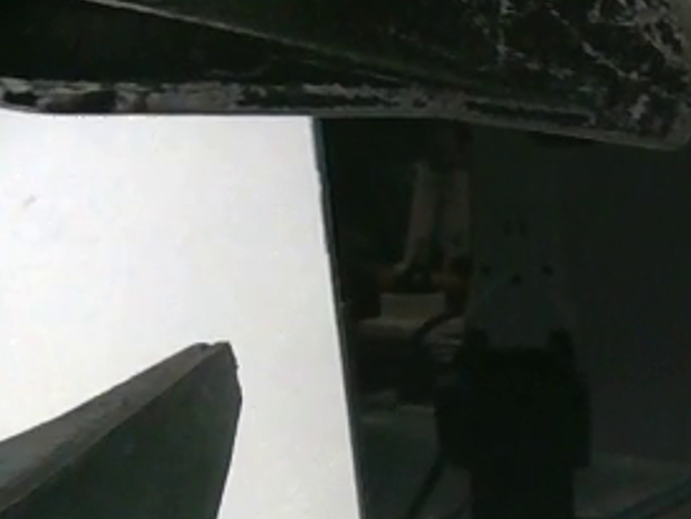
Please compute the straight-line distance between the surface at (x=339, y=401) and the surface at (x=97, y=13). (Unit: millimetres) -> 264
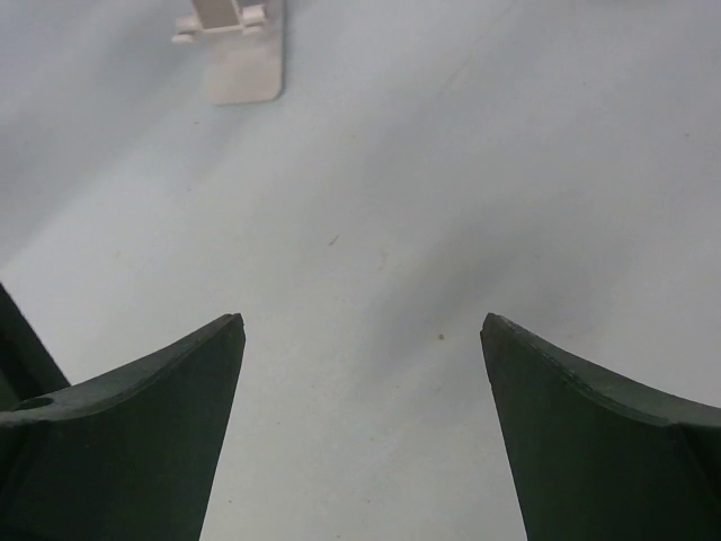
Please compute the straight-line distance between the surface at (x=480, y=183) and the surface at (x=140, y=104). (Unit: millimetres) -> 285
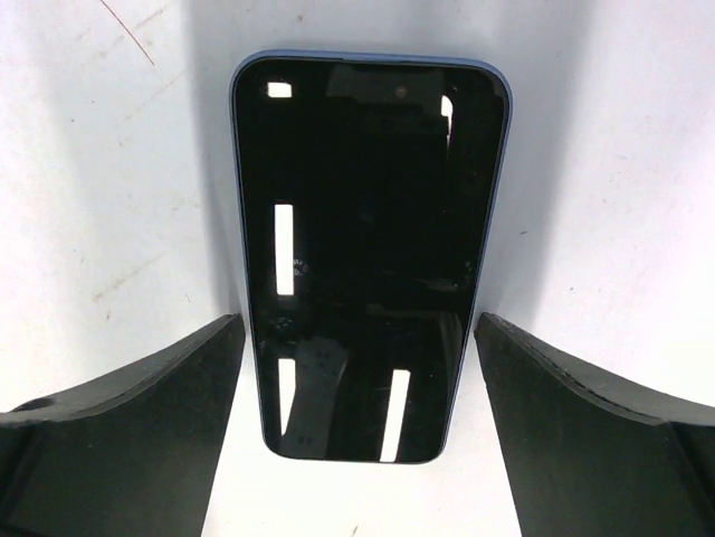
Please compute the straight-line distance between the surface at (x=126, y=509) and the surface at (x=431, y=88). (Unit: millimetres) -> 111
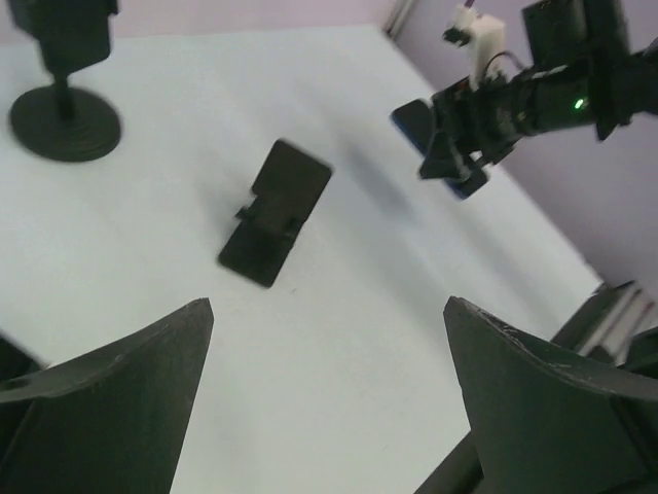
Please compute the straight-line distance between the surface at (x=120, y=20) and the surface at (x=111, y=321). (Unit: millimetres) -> 432
